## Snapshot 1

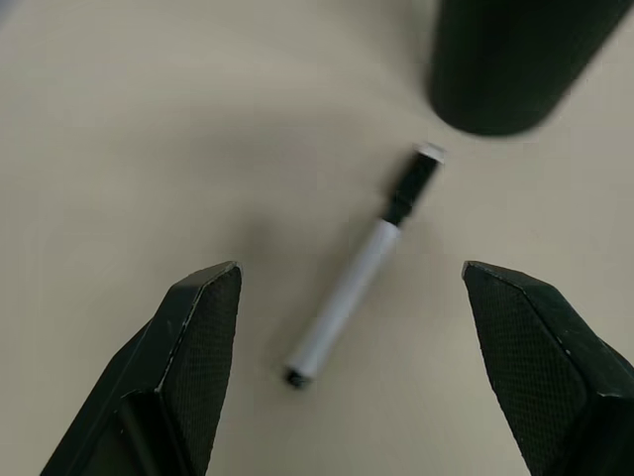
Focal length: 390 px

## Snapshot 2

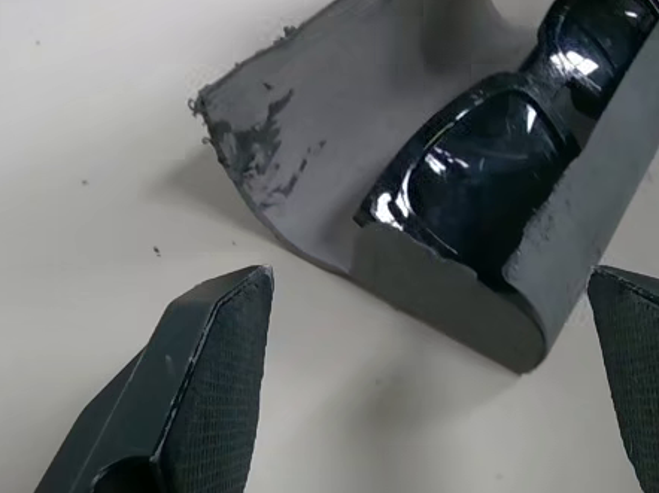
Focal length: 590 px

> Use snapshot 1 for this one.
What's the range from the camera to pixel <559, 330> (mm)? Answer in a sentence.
The depth of pixel <559, 330> is 66 millimeters.
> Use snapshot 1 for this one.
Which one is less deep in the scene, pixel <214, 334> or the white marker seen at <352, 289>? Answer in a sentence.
Measured from the camera, the closer of pixel <214, 334> and the white marker seen at <352, 289> is pixel <214, 334>.
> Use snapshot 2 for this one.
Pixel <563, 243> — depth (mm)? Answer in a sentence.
The distance from the camera to pixel <563, 243> is 135 millimeters.
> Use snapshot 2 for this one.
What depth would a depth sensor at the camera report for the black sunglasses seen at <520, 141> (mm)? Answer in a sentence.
From the lens, the black sunglasses seen at <520, 141> is about 157 millimeters away.
